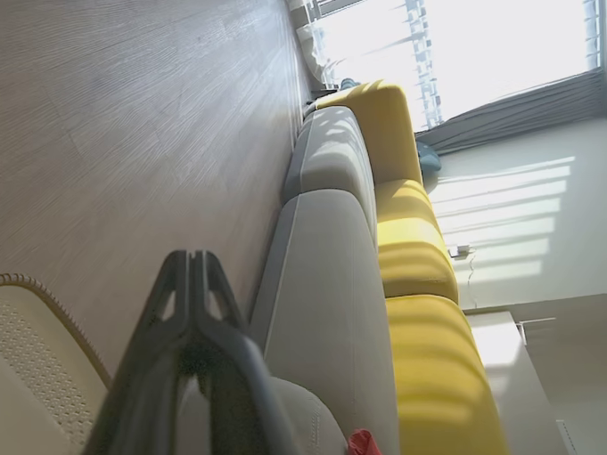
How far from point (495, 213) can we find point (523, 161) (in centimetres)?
77.5

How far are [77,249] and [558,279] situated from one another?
2498 mm

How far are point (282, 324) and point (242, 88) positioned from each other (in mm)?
1071

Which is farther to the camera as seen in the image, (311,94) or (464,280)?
(311,94)

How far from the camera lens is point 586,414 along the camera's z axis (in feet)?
7.24

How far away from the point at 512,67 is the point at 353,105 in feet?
5.44

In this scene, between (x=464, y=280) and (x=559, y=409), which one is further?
(x=464, y=280)

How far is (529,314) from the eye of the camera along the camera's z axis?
2.46m

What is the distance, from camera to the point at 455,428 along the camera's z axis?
1508 mm

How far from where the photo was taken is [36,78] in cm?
64.5

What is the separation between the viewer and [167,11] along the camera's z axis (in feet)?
4.00

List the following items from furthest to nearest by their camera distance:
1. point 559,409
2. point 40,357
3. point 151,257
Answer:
point 559,409
point 151,257
point 40,357

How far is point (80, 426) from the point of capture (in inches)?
19.47

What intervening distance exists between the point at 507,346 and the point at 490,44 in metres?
2.65

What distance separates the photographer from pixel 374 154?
3119 mm

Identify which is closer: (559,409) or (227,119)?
(227,119)

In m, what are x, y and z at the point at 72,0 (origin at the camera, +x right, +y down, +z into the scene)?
(-0.455, -0.459, 0.777)

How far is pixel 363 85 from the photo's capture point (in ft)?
10.18

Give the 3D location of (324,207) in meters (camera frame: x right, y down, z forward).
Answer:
(0.072, -0.078, 1.765)

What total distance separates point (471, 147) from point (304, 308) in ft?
10.94

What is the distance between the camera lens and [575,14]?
3728 mm

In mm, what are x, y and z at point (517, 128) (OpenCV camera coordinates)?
(1748, -835, 4058)

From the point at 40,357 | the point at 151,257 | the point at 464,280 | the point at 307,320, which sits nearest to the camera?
the point at 40,357
